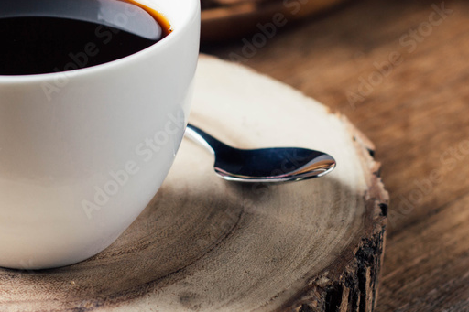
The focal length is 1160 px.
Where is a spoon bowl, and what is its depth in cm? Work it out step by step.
Location: (262, 161)
Edges: (185, 135), (330, 170)
Size in the image = √((330 - 185)² + (170 - 135)²) = 149 px
Actual size ≈ 4.4 cm
Depth = focal length · actual size / size in the image = 1160 · 4.4 / 149 = 34.3 cm
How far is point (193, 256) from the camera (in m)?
0.325
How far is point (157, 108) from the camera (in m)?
0.309
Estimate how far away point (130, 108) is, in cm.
30.3
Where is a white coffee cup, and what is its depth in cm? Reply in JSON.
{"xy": [25, 125], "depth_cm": 29.5}
